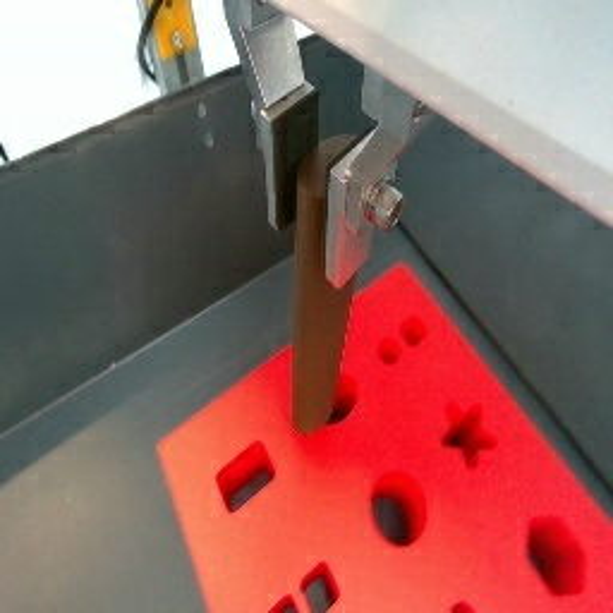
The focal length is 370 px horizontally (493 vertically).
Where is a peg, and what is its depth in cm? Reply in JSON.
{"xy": [317, 314], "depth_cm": 17.7}
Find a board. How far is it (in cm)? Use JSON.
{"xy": [477, 516], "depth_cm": 23.6}
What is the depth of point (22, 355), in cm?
30.0
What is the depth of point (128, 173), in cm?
28.9
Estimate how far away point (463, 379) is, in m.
0.28
